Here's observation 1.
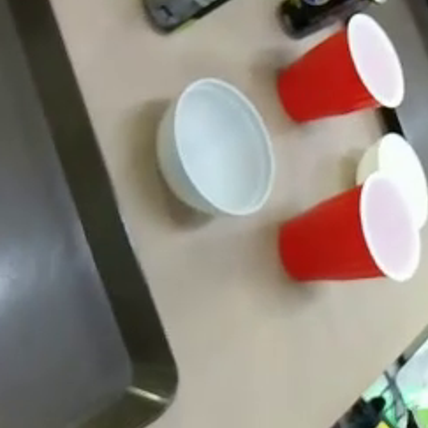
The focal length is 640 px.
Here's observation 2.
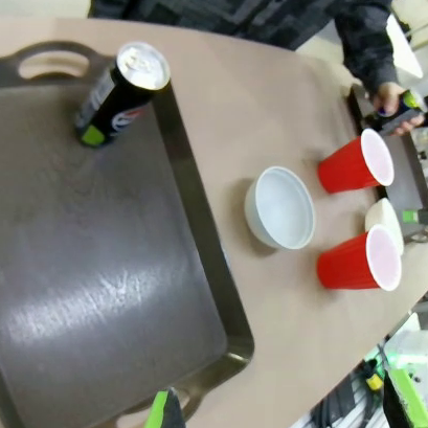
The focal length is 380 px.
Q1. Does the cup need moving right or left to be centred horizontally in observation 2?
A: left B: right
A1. A

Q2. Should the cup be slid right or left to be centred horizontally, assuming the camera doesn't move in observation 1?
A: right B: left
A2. B

